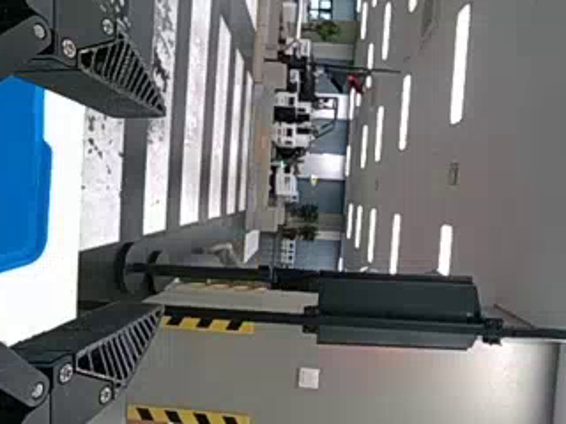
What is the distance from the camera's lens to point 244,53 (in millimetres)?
5652

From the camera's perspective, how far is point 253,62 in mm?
6459

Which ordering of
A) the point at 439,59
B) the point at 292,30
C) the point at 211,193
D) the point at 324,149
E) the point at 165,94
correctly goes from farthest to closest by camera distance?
the point at 324,149, the point at 292,30, the point at 439,59, the point at 211,193, the point at 165,94

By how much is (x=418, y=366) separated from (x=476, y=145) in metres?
2.393

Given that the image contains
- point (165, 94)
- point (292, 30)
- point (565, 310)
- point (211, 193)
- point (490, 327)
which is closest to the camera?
point (490, 327)

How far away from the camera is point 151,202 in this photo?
2.716 metres

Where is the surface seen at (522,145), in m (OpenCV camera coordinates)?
(1.877, -0.522, 2.903)

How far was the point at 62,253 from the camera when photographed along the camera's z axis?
541mm

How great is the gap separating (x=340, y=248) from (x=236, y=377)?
1027.4 cm

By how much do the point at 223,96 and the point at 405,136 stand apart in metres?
3.357

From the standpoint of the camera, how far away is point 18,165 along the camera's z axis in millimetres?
378

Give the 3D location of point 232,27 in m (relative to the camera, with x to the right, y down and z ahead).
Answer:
(-0.621, -2.301, 4.749)

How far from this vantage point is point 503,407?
2.321m

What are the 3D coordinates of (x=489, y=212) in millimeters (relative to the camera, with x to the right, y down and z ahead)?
(1858, 7, 3365)

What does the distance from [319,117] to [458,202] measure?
8682mm

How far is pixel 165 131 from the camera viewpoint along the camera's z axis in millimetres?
2864

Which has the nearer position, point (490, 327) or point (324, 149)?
point (490, 327)

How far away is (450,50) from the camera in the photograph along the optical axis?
15.400 feet

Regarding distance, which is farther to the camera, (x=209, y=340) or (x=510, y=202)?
(x=510, y=202)

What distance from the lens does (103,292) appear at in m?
2.167

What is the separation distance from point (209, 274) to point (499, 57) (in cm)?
316.5

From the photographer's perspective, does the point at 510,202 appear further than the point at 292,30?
No

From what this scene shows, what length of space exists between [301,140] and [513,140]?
744.8 cm
